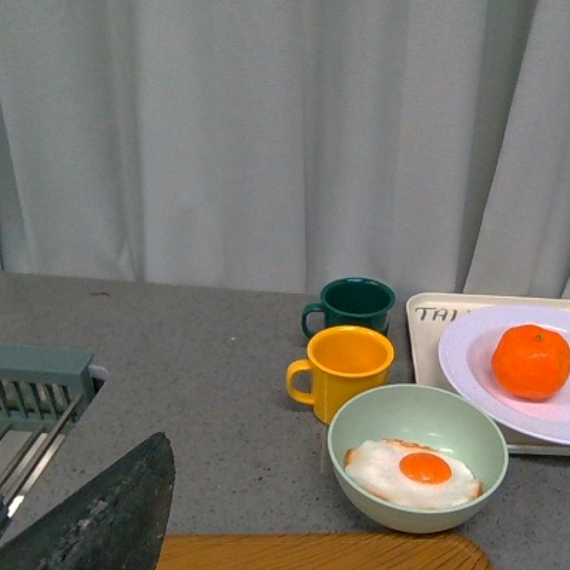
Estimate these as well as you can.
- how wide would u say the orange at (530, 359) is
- 72 mm
